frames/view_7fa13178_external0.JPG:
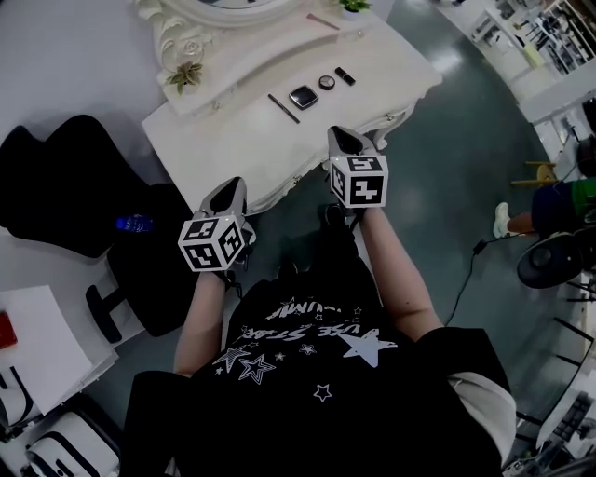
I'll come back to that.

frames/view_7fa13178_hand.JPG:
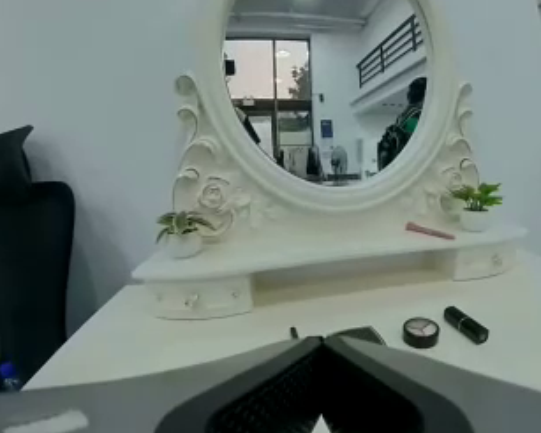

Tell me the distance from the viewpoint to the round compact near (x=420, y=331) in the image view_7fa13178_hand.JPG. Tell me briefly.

11.3 inches.

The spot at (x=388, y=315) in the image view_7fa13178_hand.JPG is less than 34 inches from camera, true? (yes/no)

yes

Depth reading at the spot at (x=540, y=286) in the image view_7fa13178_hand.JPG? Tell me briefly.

13.0 inches from the camera.

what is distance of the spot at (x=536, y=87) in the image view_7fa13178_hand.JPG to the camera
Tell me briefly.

Estimated at 18.2 inches.

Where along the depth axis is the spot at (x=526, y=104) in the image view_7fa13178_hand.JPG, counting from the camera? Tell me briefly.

Maybe 18.5 inches.

